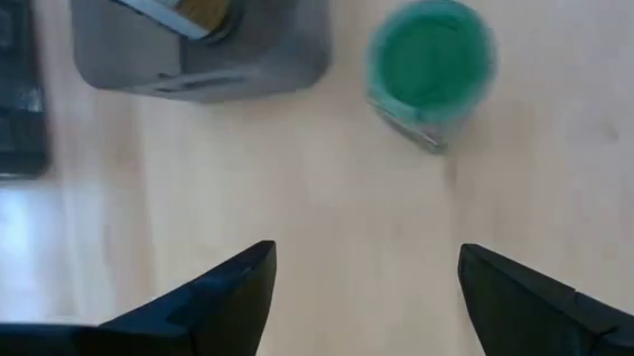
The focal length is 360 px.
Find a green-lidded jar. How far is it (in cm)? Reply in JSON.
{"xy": [432, 64], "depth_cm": 12.2}
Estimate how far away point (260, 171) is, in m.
0.26
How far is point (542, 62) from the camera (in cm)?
20.3
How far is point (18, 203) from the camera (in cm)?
33.4
